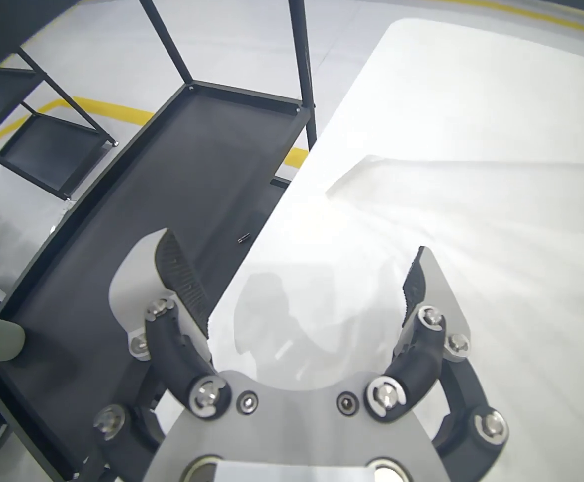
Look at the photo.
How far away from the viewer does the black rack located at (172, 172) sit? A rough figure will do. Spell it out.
fifty-two centimetres
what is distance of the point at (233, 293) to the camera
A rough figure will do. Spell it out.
seventeen centimetres
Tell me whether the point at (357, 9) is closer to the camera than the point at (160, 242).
nope
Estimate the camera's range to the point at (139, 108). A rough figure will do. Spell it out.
one hundred eighteen centimetres
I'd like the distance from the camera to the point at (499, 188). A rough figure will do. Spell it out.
seventeen centimetres
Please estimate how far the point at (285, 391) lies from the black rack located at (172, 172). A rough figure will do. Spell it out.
fifty-six centimetres
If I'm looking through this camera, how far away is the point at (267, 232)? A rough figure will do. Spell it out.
nineteen centimetres
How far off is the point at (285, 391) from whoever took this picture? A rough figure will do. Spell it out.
six centimetres
